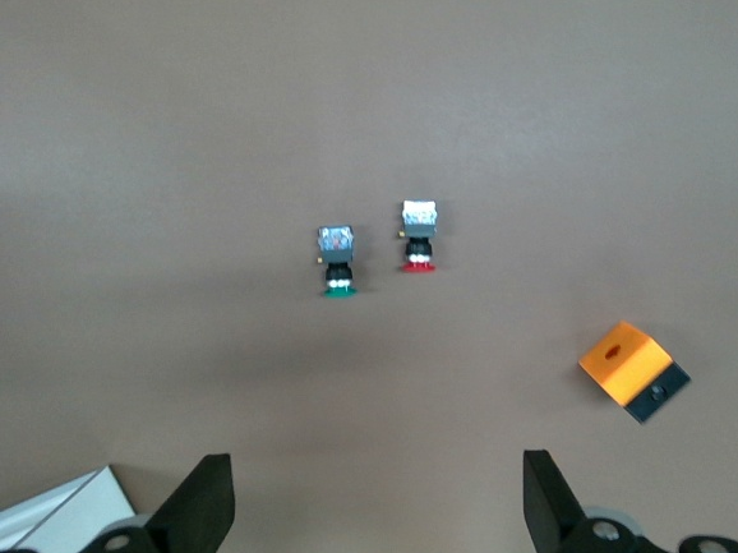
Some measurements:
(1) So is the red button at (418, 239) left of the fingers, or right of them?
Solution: right
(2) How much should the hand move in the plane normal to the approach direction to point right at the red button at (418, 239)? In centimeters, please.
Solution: 2.1 centimeters right, 6.0 centimeters up.
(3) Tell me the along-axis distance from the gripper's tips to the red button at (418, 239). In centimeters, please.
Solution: 38.6 centimeters forward.
